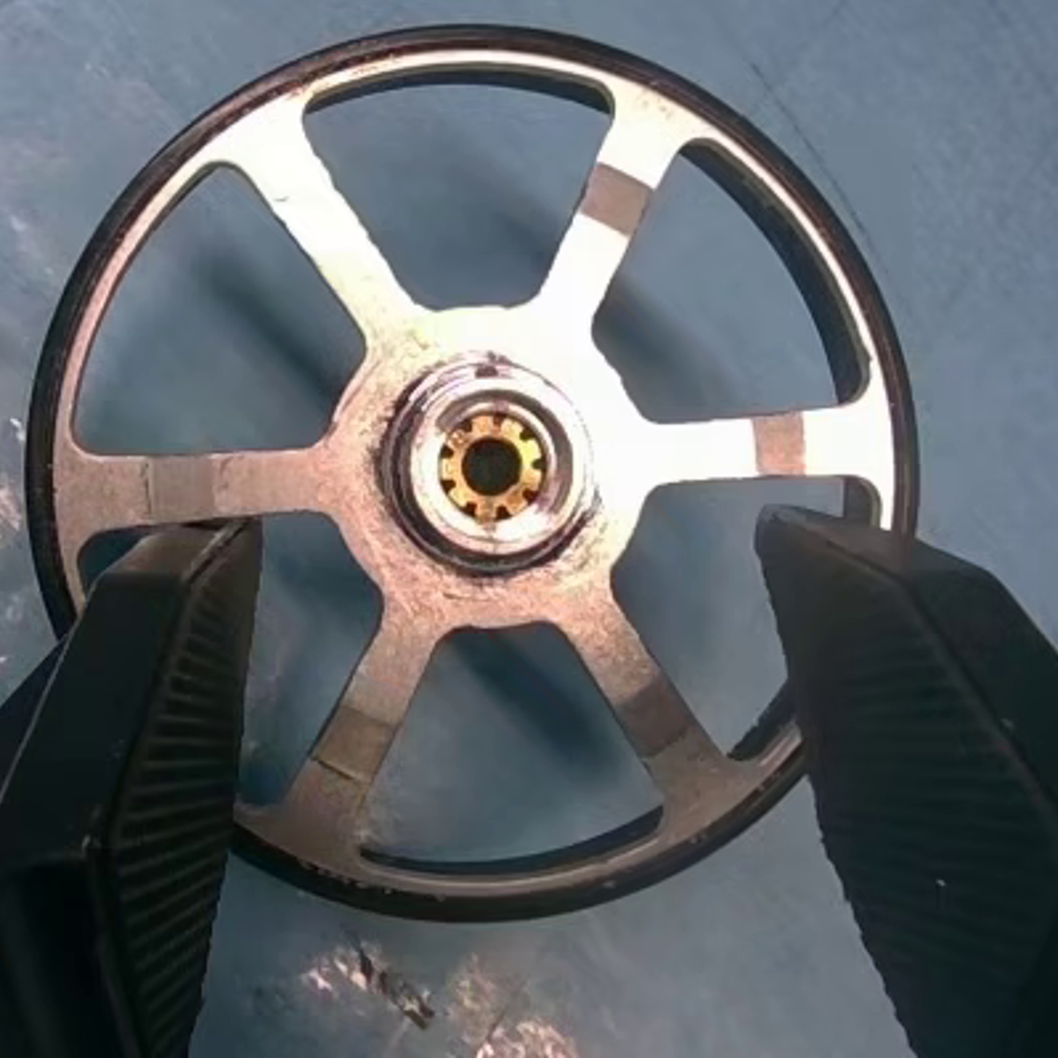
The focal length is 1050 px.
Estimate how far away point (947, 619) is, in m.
0.07
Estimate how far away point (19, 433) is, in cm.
12.1
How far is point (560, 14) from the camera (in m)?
0.16
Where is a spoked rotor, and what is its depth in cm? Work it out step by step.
Pixel: (489, 462)
Opposite edges: (198, 119), (765, 806)
Apparent size = sqrt((765 - 198)^2 + (806 - 119)^2) = 891 px
True size: about 8.6 cm
Distance from the camera = focal length * true size / apparent size = 1050 * 8.6 / 891 = 10.1 cm
